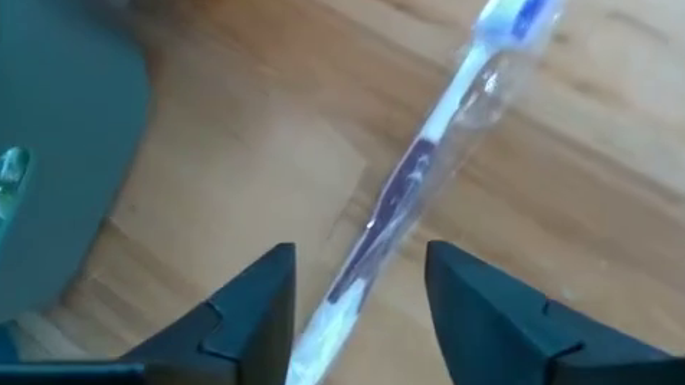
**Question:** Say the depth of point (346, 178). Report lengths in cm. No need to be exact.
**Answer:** roughly 16 centimeters

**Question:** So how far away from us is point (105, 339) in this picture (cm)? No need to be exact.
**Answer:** roughly 18 centimeters

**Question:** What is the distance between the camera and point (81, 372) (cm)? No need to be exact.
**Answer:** roughly 3 centimeters

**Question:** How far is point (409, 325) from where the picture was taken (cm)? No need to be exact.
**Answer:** roughly 15 centimeters

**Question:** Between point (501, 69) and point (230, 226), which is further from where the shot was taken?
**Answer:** point (230, 226)

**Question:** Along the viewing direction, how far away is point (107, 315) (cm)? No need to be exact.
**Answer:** roughly 18 centimeters

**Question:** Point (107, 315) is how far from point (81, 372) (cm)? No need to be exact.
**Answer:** roughly 17 centimeters

